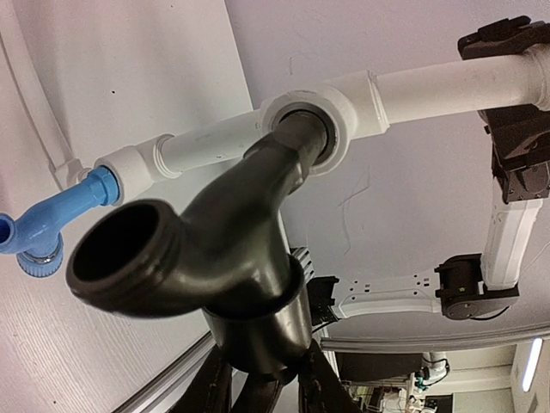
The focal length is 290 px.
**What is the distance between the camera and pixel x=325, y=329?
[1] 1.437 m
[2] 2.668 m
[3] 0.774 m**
3

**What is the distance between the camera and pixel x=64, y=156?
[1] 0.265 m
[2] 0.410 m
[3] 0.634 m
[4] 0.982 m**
1

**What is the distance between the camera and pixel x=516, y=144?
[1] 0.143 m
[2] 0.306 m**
1

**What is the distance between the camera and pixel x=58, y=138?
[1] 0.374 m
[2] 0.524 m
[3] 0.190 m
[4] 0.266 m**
4

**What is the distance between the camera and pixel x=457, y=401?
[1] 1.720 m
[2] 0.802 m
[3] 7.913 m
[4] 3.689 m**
4

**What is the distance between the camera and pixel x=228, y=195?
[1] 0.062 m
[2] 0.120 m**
1

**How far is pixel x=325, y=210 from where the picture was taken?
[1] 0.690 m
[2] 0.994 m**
1

